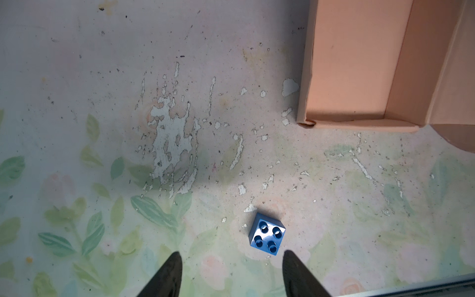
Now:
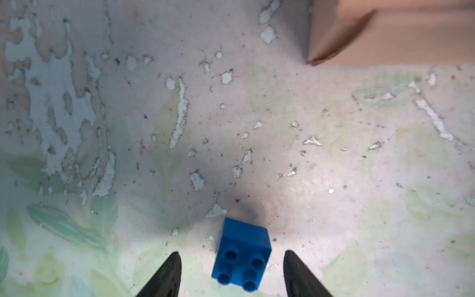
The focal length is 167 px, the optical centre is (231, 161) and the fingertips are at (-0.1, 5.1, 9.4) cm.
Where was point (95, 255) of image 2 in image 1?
[167, 233]
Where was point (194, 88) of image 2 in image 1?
[247, 140]
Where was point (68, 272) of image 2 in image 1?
[144, 245]
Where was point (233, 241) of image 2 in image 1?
[264, 222]
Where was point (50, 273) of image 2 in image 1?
[130, 246]
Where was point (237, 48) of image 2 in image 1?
[271, 125]
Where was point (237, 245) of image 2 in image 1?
[266, 224]
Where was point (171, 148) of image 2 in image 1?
[230, 169]
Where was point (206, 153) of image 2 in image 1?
[249, 174]
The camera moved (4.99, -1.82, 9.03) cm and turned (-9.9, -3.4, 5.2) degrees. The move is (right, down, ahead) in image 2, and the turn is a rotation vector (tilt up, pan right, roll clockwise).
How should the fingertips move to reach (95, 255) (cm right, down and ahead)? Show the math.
Same point in image 1: (167, 233)
Lens distortion: small
With the camera's turn undone = (167, 233) rotated by (9.9, 3.4, -5.2) degrees = (186, 204)
Shift in x = 186 - 95 = 91 px
Pixels from centre = 186 - 231 = -45 px
Depth = (focal length · move right - pixels from centre · move ahead) / shift = (167 · 4.99 - (-45) · 9.03) / 91 = (833.33 - (-406.35)) / 91 = 1239.68 / 91 = 13.6 cm
Right of the camera ≈ -11.1 cm
Down from the camera ≈ 7.0 cm
Offset = (right, down, depth) - fingertips = (-11.1, 7.0, 13.6) - (-0.1, 5.1, 9.4) = (-11.0, 1.9, 4.2) cm
Would the fingertips close on that exact spot? no
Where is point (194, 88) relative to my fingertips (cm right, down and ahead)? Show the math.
Same point in image 1: (247, 140)
Lens distortion: small
With the camera's turn undone = (247, 140) rotated by (9.9, 3.4, -5.2) degrees = (254, 108)
Shift in x = 254 - 194 = 60 px
Pixels from centre = 254 - 231 = 23 px
Depth = (focal length · move right - pixels from centre · move ahead) / shift = (167 · 4.99 - 23 · 9.03) / 60 = (833.33 - 207.69) / 60 = 625.64 / 60 = 10.4 cm
Right of the camera ≈ -2.3 cm
Down from the camera ≈ -4.3 cm
Offset = (right, down, depth) - fingertips = (-2.3, -4.3, 10.4) - (-0.1, 5.1, 9.4) = (-2.2, -9.4, 1.0) cm
Would the fingertips close on that exact spot? no
